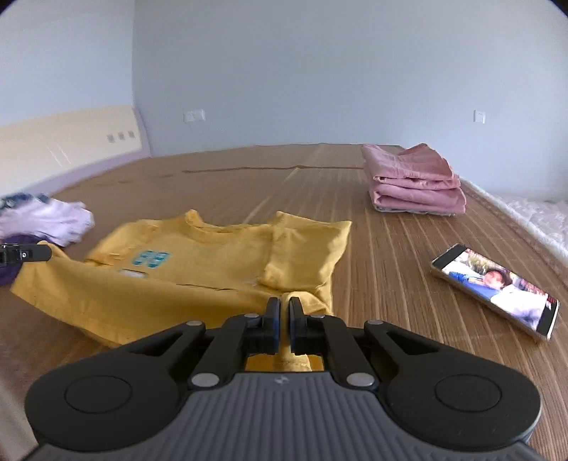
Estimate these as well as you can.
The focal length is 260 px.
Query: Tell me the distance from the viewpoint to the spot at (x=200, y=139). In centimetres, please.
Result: 178.5 centimetres
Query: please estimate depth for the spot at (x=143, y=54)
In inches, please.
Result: 60.7 inches
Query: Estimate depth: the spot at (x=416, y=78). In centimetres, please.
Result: 133.8 centimetres
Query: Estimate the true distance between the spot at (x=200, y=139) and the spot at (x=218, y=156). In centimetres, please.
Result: 70.6 centimetres
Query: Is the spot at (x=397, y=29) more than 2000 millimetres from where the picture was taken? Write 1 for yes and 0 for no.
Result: 0
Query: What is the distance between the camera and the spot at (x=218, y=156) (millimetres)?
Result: 1233 millimetres
